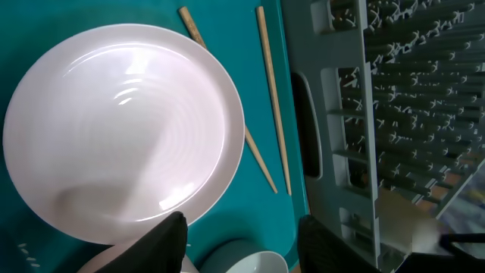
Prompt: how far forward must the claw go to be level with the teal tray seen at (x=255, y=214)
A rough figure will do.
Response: That'd be 7 inches.

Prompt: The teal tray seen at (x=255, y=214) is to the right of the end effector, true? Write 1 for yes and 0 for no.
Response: 1

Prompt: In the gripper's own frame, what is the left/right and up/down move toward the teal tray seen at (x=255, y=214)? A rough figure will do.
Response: Move 1 inch to the right and 6 inches down.

